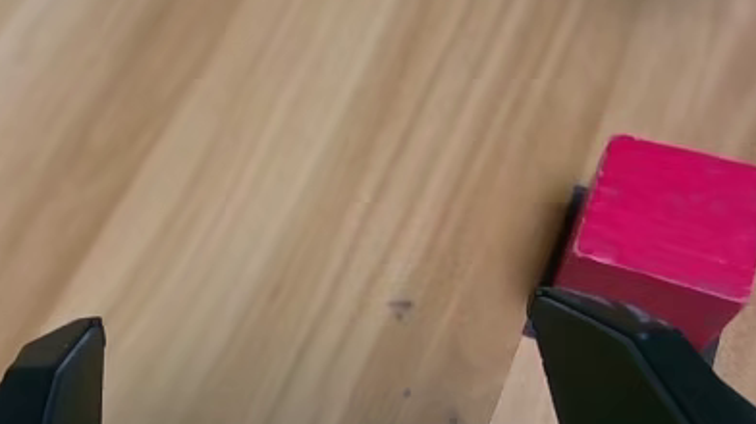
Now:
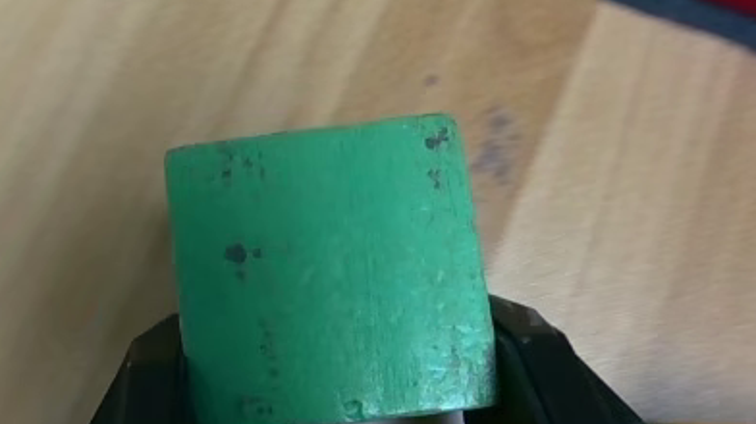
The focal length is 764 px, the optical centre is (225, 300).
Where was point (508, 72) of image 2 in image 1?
[459, 386]
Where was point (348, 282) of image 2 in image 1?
out of view
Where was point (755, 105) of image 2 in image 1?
hidden
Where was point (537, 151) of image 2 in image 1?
out of view
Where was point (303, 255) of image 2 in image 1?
out of view
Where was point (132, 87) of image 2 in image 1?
[209, 402]
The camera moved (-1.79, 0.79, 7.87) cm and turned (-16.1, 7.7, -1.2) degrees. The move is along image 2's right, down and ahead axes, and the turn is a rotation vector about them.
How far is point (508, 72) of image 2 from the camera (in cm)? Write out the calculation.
Same point in image 1: (459, 386)
Lens distortion: small
With the camera's turn undone = (459, 386) rotated by (16.1, -7.7, 1.2) degrees = (352, 174)
Shift in x = 352 - 508 = -156 px
Pixels from centre = 352 - 225 = 127 px
Depth = (focal length × move right - pixels from centre × move ahead) / shift = (764 × (-1.79) - 127 × 7.87) / (-156) = (-1367.56 - 999.49) / (-156) = -2367.05 / (-156) = 15.2 cm
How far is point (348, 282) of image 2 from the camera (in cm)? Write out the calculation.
Same point in image 1: out of view, so can't triangulate
Estimated depth ≈ 10.1 cm
